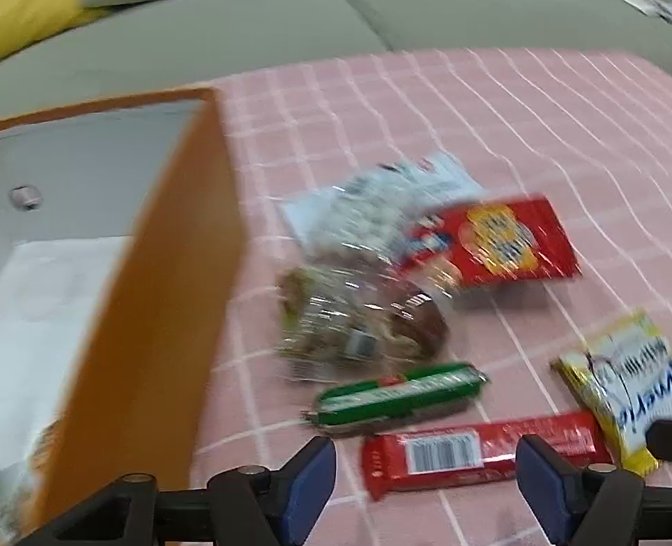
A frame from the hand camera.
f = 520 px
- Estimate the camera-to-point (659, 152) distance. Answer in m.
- 0.421 meters
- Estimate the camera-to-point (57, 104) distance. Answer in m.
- 0.574 meters
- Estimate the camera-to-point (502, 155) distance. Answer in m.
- 0.411 meters
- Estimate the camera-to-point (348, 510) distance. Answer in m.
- 0.226 meters
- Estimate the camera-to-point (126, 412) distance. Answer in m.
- 0.183 meters
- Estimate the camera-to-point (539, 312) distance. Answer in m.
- 0.299 meters
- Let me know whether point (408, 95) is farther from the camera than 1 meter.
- no
